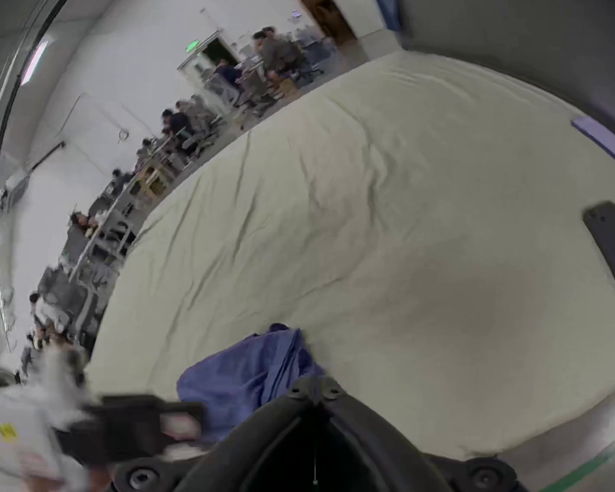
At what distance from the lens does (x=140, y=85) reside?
16.699 feet

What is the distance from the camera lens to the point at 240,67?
3481 mm

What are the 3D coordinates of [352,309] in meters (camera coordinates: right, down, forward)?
(0.063, 0.088, 0.330)

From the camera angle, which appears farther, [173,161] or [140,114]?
[140,114]

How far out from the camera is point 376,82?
79.4cm

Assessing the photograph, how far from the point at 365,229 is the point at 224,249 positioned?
1.223 ft

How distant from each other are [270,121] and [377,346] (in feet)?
3.939

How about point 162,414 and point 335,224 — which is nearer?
point 162,414

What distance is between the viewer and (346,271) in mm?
374

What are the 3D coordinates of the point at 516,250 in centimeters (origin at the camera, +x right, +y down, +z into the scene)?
(26.9, -0.1, 24.5)

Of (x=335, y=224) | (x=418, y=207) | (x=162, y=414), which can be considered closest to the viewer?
(x=162, y=414)

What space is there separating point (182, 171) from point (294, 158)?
5195 millimetres

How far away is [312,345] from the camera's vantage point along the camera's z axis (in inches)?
12.94

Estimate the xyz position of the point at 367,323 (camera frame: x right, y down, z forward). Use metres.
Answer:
(0.079, 0.101, 0.306)

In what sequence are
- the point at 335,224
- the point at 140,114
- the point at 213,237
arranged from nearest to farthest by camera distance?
the point at 335,224 → the point at 213,237 → the point at 140,114

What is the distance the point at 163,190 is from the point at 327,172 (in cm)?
564.6

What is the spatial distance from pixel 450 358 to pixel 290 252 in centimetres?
32.9

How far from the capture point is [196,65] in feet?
16.902

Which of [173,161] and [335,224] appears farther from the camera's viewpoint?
[173,161]

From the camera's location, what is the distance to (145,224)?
148.0 cm

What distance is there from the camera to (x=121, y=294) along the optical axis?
3.219 ft

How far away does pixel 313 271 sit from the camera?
40.9 centimetres

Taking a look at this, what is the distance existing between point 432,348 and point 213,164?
1325mm
